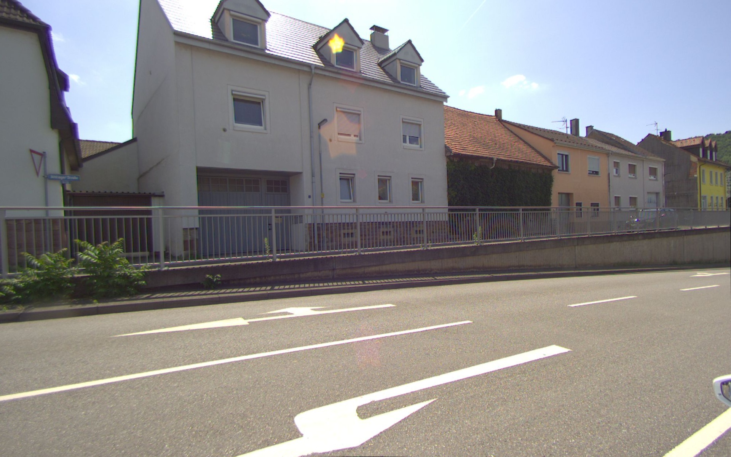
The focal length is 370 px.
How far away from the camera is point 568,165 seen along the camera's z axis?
96.1 ft

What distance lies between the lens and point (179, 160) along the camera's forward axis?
13403mm

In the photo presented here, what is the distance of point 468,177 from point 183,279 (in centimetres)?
1750

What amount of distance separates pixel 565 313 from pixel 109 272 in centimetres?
886

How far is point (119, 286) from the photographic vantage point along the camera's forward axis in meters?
7.48

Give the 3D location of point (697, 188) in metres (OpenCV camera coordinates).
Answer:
(41.08, -5.16, 46.76)

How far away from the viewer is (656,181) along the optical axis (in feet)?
130

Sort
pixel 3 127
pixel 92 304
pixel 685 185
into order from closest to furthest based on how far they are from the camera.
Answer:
1. pixel 92 304
2. pixel 3 127
3. pixel 685 185

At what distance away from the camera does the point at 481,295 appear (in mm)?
9001

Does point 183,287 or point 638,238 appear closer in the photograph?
point 183,287

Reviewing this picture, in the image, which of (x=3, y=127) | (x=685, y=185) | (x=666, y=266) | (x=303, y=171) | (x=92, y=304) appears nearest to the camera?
(x=92, y=304)

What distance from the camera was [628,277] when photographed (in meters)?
13.7

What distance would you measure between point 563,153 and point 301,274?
1059 inches

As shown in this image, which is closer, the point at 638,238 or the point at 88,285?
the point at 88,285

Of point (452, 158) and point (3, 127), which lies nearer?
point (3, 127)

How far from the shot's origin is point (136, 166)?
65.0ft

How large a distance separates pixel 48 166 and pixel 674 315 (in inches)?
649

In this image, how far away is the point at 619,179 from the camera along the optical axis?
3436cm

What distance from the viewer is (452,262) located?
12643mm

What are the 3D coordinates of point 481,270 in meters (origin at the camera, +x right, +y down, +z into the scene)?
(4.05, 1.36, 13.42)

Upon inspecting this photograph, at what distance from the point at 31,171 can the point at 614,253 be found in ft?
77.6

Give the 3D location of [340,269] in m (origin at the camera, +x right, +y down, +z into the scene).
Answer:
(-0.77, 1.01, 10.30)

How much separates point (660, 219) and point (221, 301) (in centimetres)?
2464
